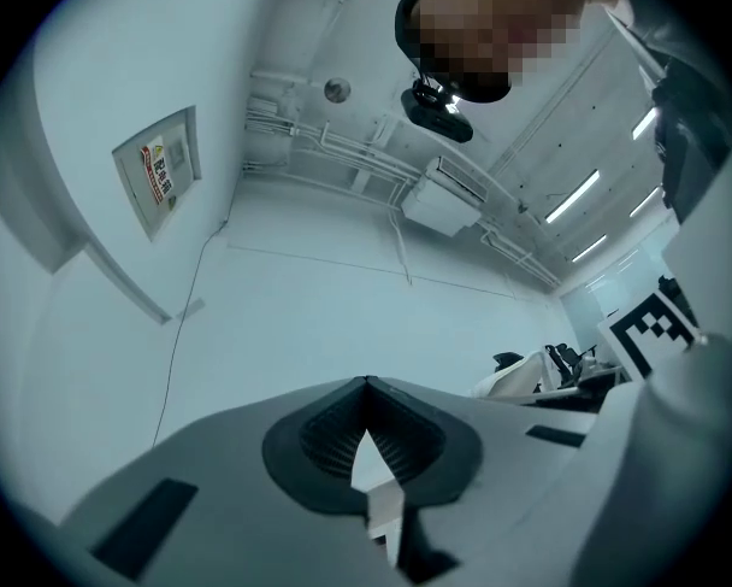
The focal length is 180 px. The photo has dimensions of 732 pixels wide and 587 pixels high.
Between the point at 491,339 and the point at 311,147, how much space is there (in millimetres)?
2721

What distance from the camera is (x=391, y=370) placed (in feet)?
3.909

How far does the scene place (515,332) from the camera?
2.194 m

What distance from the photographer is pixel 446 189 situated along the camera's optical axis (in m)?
1.637

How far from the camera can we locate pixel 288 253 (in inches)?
50.52

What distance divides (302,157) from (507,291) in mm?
3467

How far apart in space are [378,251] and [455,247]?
141.5cm

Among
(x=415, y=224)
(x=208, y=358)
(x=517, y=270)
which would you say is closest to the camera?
(x=208, y=358)

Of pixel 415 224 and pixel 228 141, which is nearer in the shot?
pixel 228 141

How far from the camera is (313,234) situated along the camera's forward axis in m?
1.469

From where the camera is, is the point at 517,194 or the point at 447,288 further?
the point at 517,194

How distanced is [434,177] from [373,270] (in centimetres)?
111.9

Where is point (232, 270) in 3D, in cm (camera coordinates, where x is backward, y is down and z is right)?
(-104.4, -15.2, -88.5)

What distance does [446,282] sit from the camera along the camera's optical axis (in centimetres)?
193.6

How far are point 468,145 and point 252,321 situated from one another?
277.5 centimetres

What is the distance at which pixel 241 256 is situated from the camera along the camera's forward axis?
111.4cm

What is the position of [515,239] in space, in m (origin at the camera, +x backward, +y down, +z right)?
(-3.393, -1.220, 3.405)

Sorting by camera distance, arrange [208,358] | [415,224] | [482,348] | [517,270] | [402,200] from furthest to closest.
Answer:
[517,270] → [415,224] → [402,200] → [482,348] → [208,358]

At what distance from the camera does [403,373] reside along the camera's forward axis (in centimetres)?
122.0

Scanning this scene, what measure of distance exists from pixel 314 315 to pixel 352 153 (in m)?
1.467

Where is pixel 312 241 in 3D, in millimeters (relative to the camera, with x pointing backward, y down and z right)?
(-1431, -428, -440)

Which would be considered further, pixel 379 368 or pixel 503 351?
pixel 503 351

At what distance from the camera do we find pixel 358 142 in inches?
53.66
